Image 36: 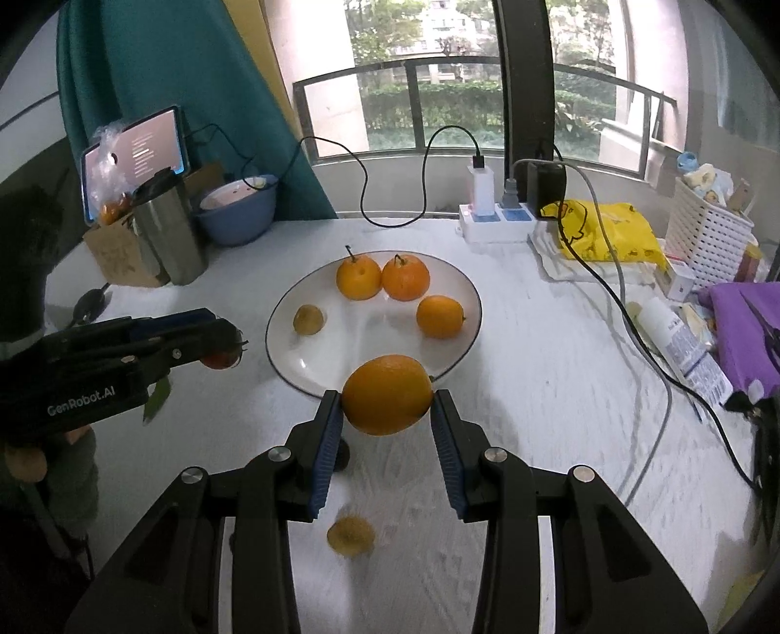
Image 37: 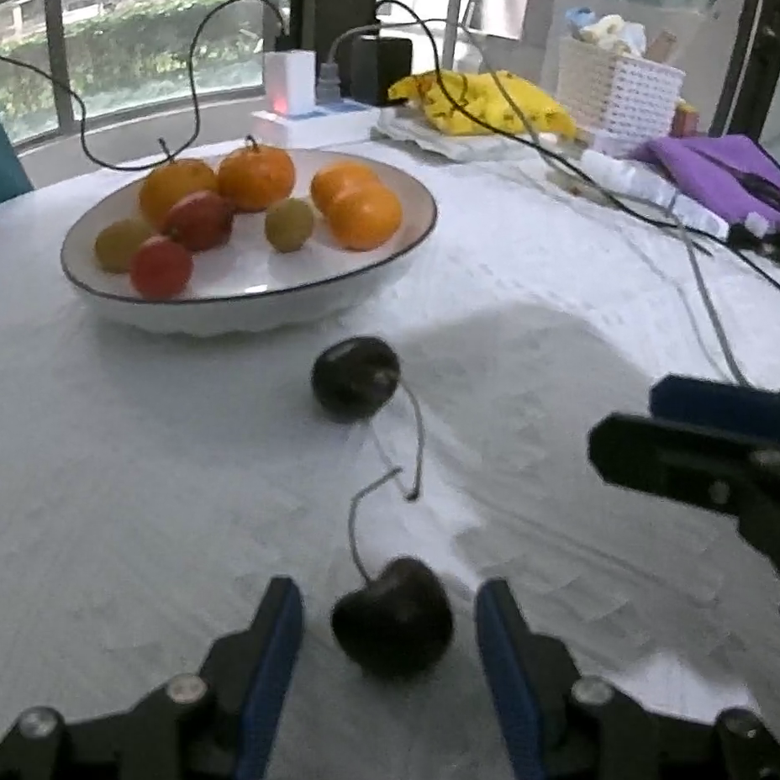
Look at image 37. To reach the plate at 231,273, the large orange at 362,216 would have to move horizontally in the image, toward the left.
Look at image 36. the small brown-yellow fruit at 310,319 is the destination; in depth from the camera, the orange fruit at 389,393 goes farther
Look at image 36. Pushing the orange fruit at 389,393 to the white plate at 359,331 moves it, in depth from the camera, farther
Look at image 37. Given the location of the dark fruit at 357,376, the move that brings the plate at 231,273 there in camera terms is 6.0cm right, 5.9cm down and 6.1cm back.
